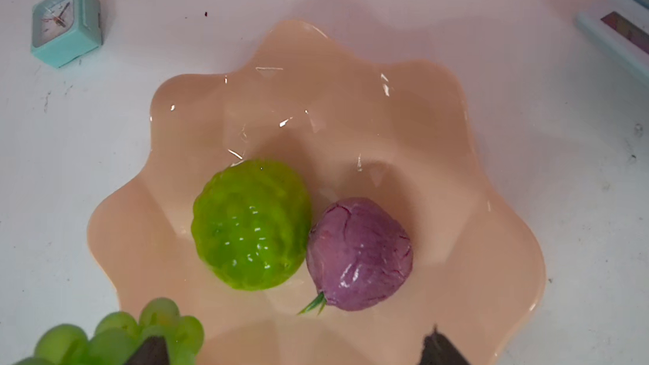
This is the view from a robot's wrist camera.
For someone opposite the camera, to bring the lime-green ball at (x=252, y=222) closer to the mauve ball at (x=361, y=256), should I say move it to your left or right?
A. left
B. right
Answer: A
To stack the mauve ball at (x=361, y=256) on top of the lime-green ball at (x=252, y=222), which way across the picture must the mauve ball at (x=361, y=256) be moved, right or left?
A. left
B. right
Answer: A
